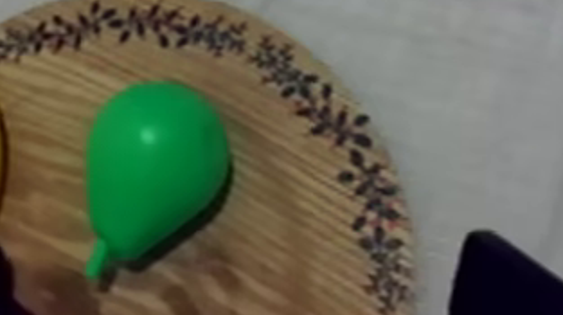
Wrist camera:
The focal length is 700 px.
### Estimate the distance from the camera to the pear at (x=153, y=161).
0.308 metres

### How far does the pear at (x=153, y=161) sit from the spot at pixel (x=92, y=182)?
0.033 metres

### Determine whether the spot at pixel (x=331, y=285) is located at a distance greater than 0.6 metres from the camera.
no

### What distance separates the spot at pixel (x=238, y=18) from the camera?
0.376 metres

### how far away is the spot at pixel (x=238, y=18) from the spot at pixel (x=495, y=63)
0.143 metres

### Which is the far one, the spot at pixel (x=92, y=182) or the spot at pixel (x=495, y=63)?
the spot at pixel (x=495, y=63)

